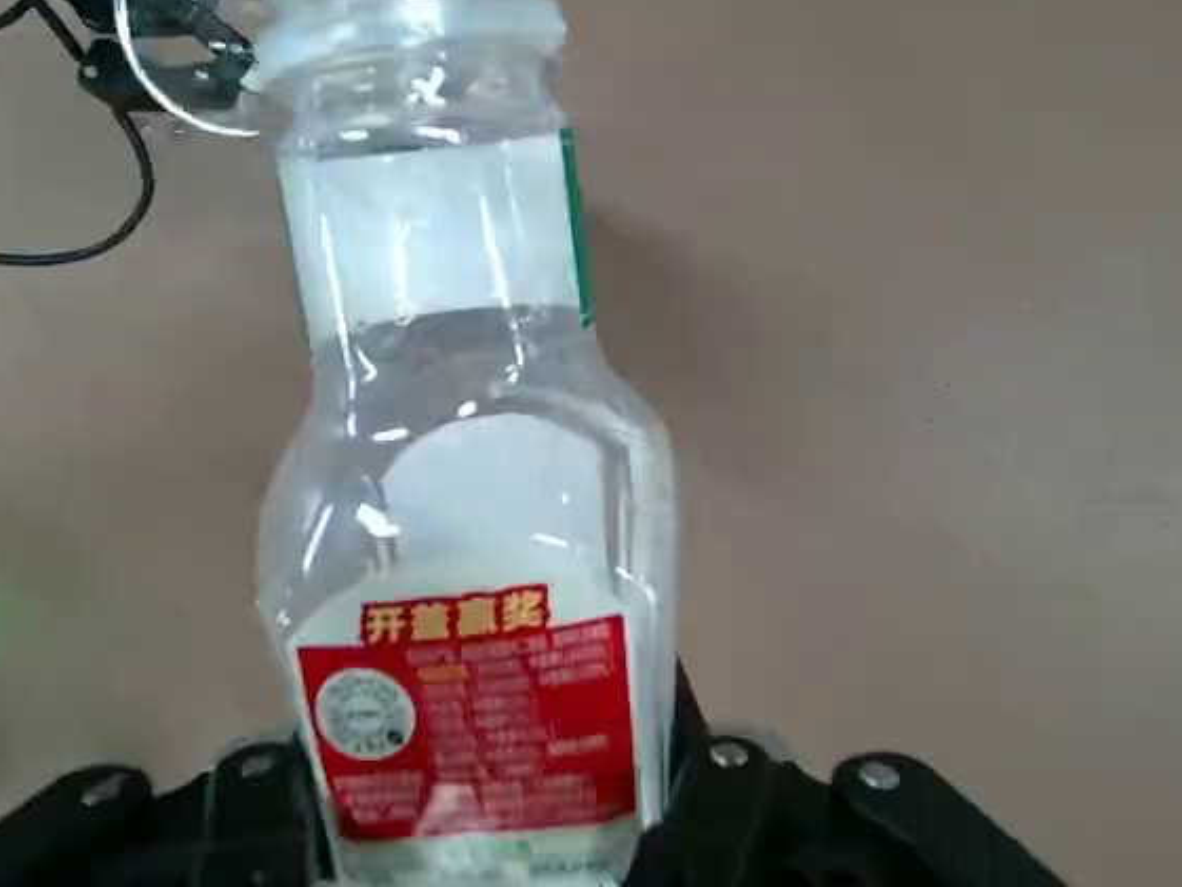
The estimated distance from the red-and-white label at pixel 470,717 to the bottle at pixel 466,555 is 2 cm.
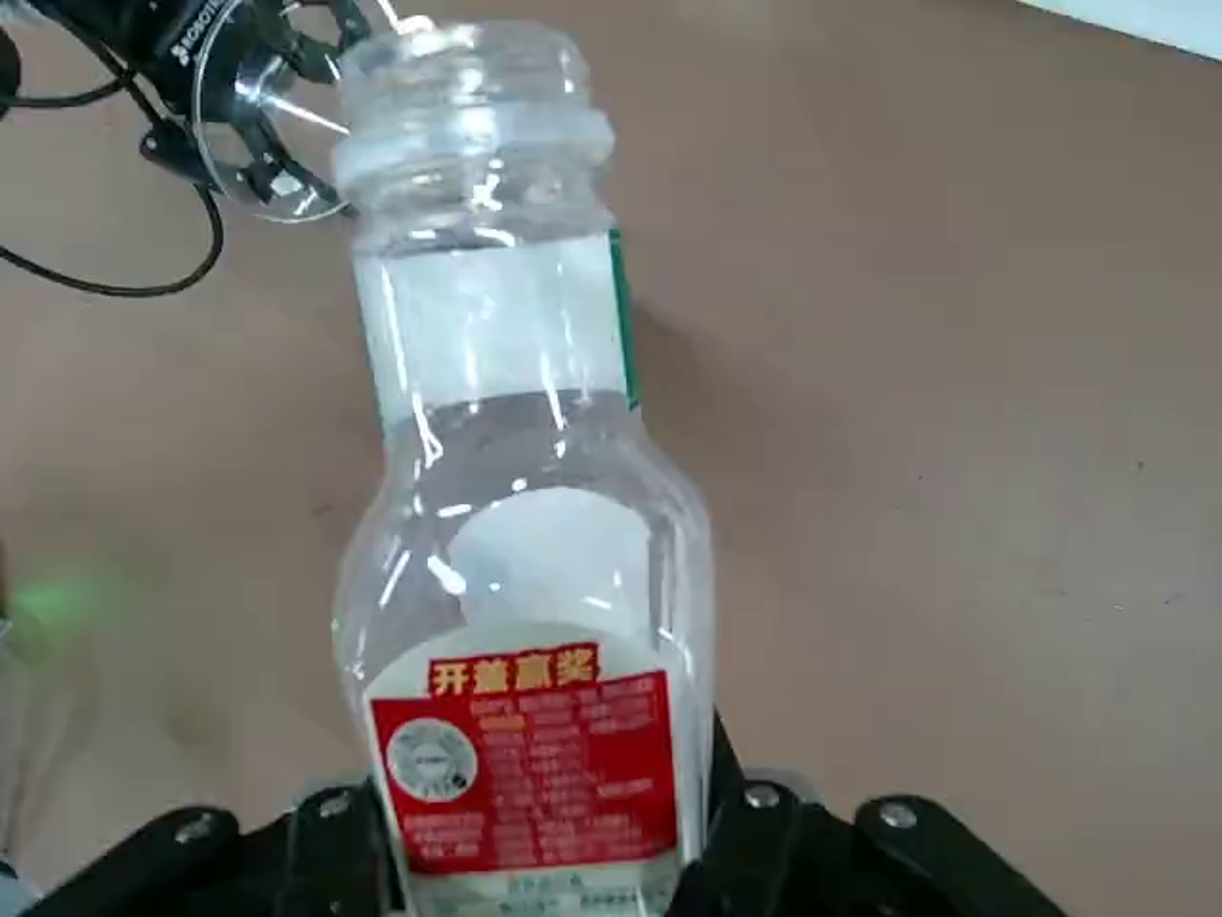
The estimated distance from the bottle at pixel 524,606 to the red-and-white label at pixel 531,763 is 2 cm.
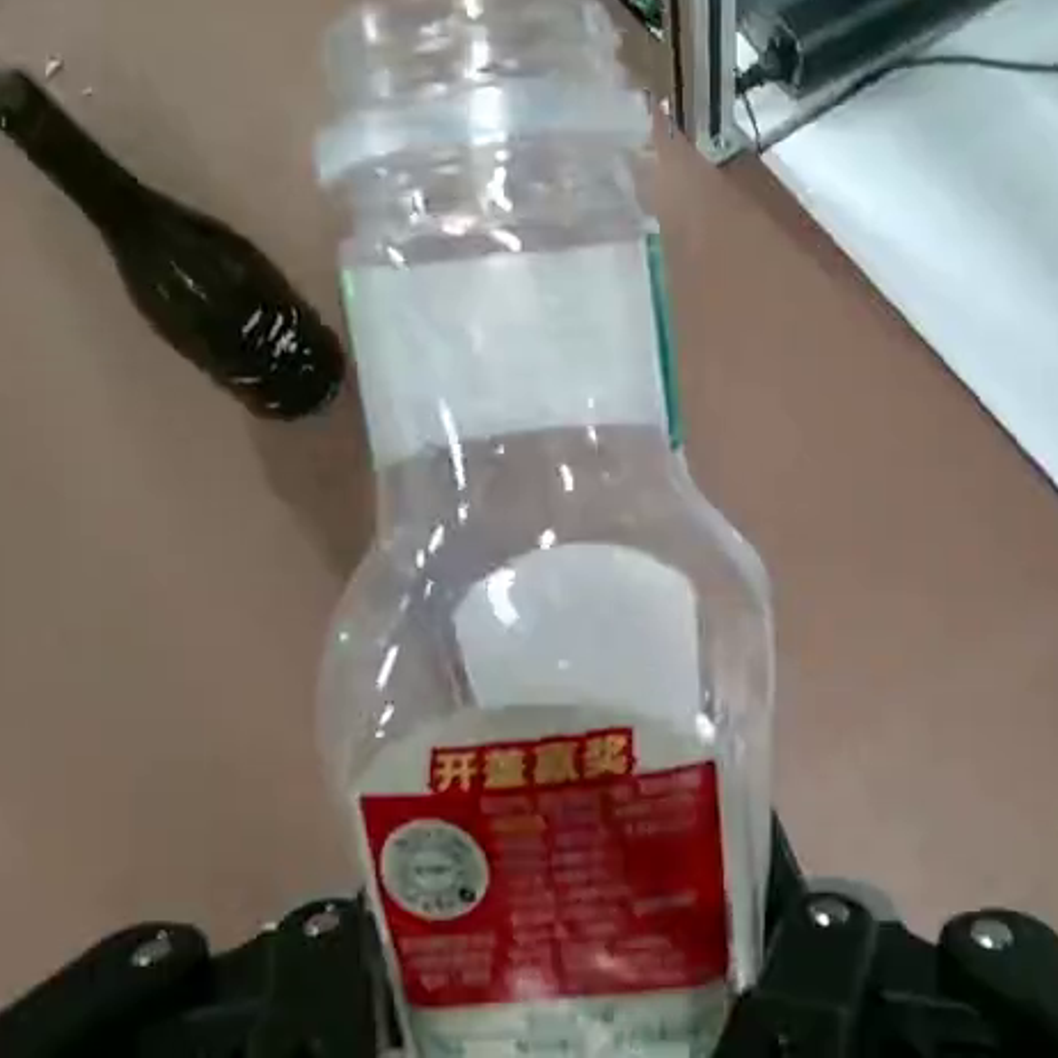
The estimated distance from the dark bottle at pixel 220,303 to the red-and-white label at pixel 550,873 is 53 cm.
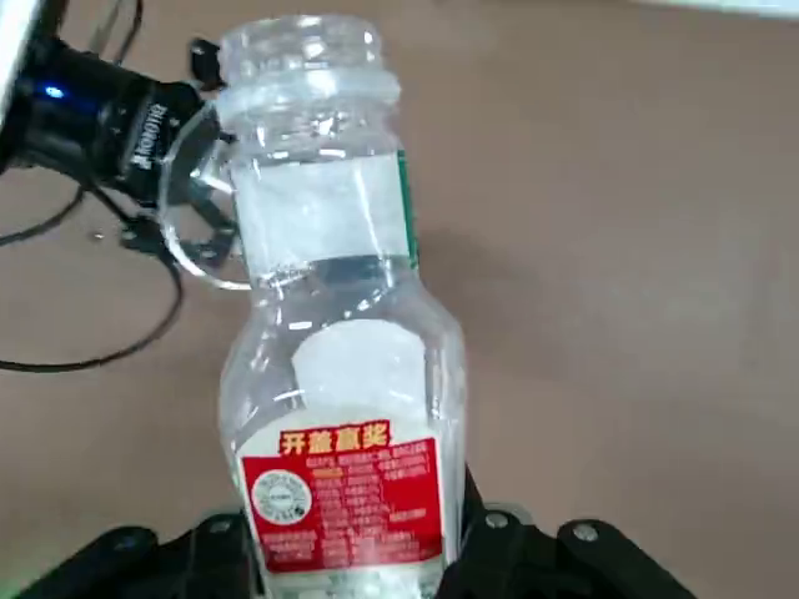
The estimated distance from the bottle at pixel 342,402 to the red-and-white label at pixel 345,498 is 2 cm.
